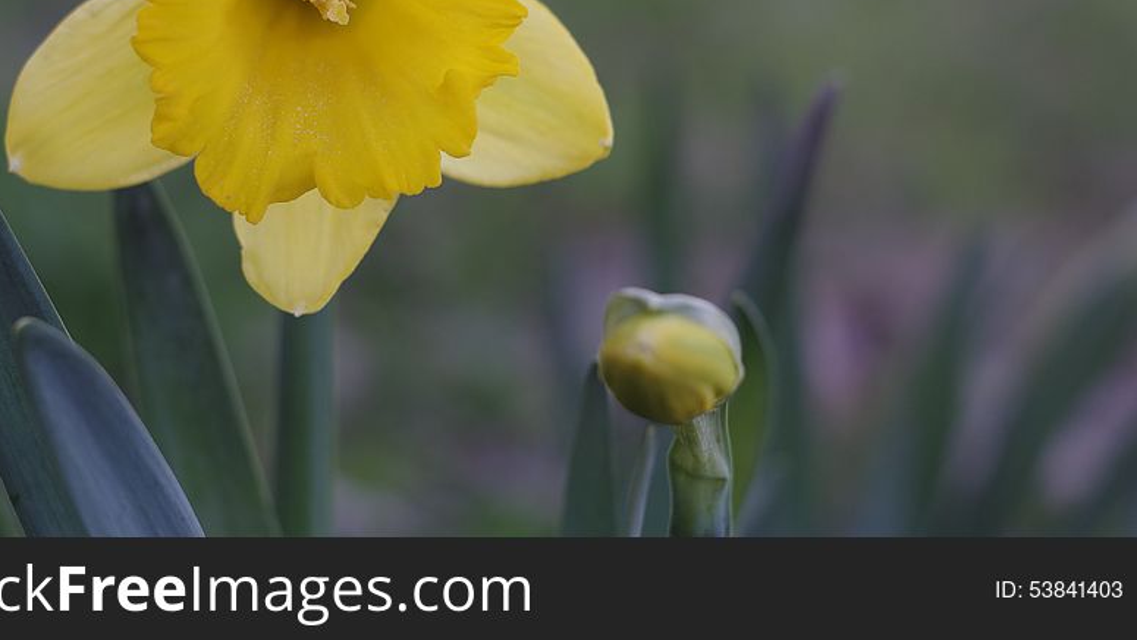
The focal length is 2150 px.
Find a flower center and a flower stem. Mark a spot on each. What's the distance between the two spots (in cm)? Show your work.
Flower center: pixel (308, 33), depth ≈ 30.5 cm
Flower stem: pixel (304, 426), depth ≈ 30.8 cm
Difference across the image ≈ 5.6 cm
Depth difference = 30.8 − 30.5 = 0.3 cm
Total distance = √(difference across the image² + depth difference²) = √(5.6² + 0.3²) = 5.6 cm
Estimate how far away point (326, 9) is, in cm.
30.2
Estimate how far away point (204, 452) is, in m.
0.31
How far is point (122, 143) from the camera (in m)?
0.28
